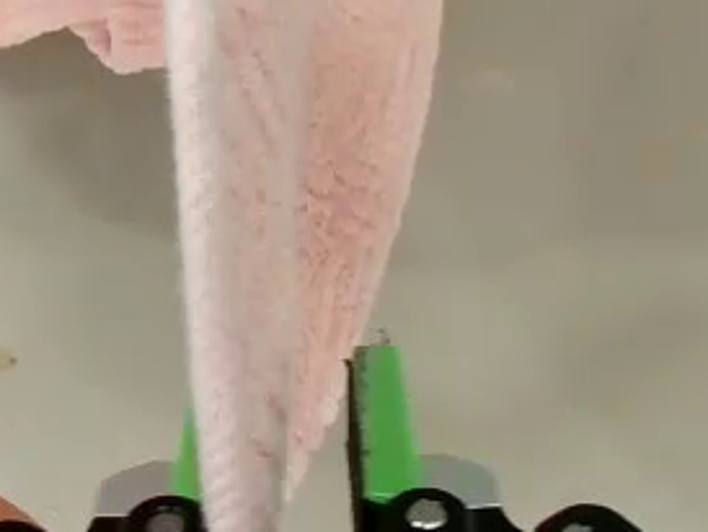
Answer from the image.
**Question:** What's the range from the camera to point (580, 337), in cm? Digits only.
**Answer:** 50.4

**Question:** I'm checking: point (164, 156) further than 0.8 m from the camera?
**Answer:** no

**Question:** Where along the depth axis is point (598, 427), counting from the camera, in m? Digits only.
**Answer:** 0.519

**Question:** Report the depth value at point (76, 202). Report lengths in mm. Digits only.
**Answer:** 530

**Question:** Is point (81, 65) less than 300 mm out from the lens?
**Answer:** no

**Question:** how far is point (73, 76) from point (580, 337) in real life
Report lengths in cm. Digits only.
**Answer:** 31.7

